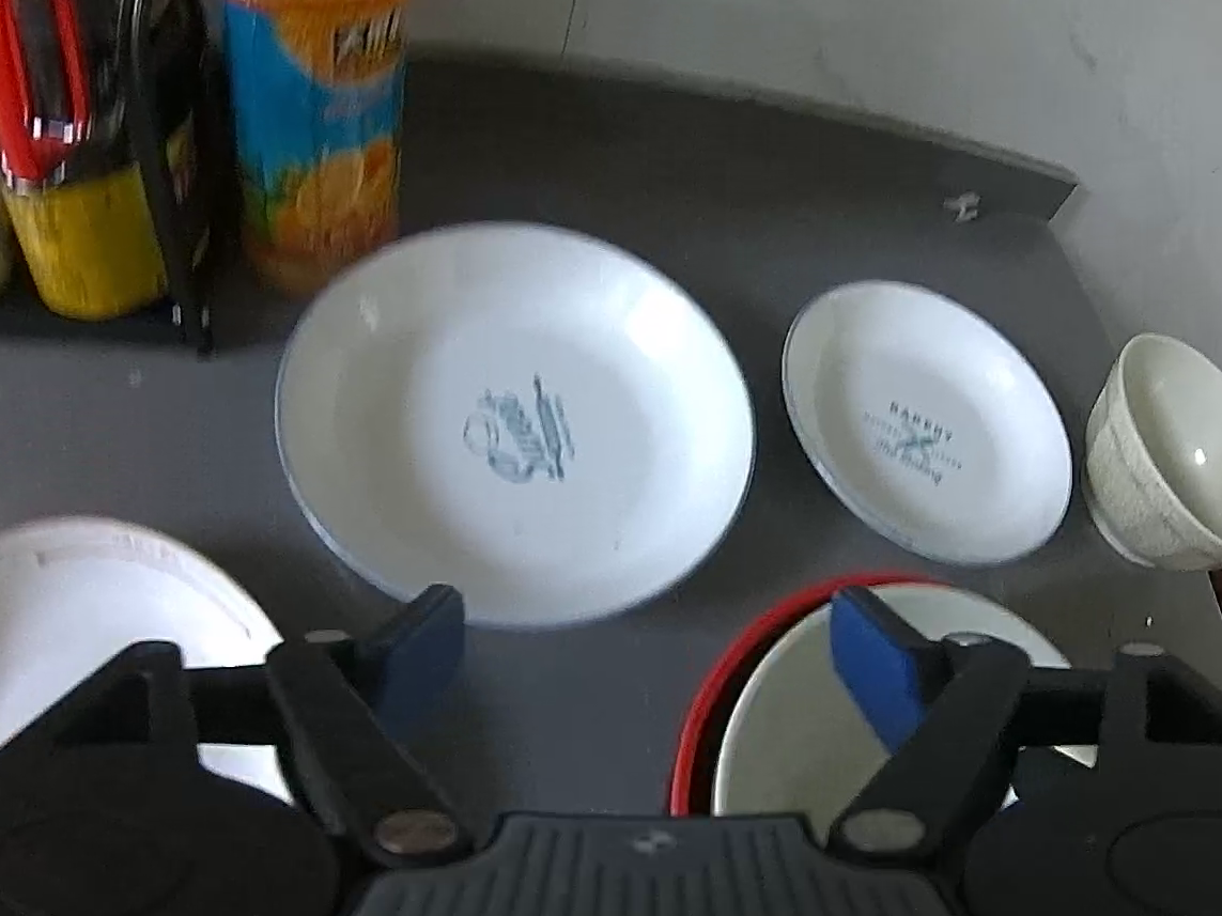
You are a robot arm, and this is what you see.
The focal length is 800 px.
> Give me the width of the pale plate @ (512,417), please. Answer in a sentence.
Side to side, the width of the pale plate @ (512,417) is about 20.6 cm.
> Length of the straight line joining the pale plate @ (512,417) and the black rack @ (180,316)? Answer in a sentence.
In the real scene, the pale plate @ (512,417) and the black rack @ (180,316) are separated by 16.7 cm, point to point.
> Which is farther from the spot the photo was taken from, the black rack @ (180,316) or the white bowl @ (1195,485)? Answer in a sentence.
Of the black rack @ (180,316) and the white bowl @ (1195,485), the camera is farther from the white bowl.
